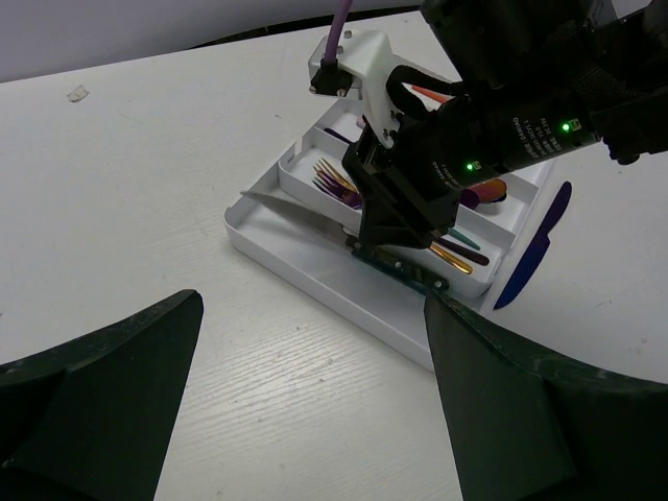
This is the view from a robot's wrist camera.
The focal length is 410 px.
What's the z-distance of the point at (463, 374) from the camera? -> The camera is 10.8 cm from the point at (463, 374).
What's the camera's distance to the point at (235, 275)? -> 43.0 cm from the camera.
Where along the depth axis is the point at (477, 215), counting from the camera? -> Depth: 44.8 cm.
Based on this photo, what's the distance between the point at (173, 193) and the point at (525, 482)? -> Around 46.6 cm, point to point.
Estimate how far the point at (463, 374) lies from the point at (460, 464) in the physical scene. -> Best guess: 2.6 cm.
